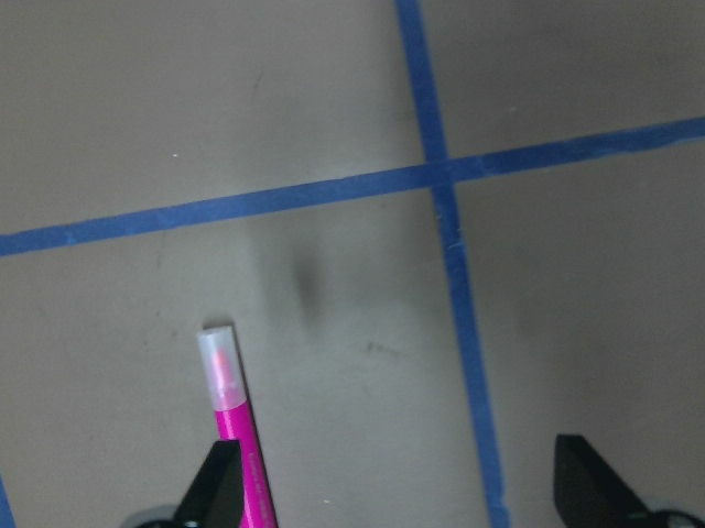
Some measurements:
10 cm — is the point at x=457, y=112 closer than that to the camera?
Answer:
No.
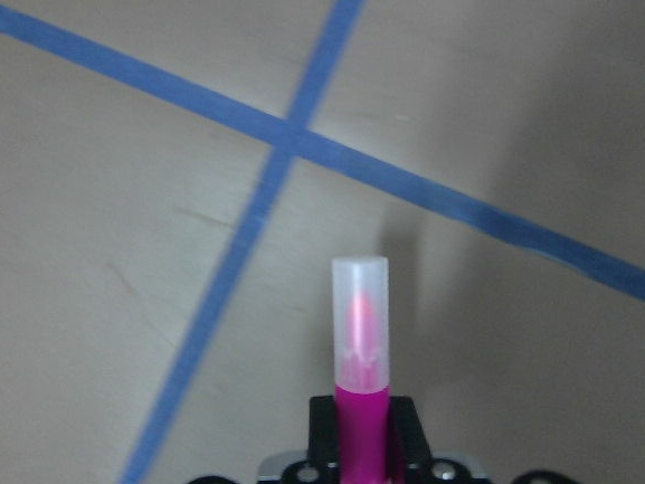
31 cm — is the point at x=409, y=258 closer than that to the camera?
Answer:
Yes.
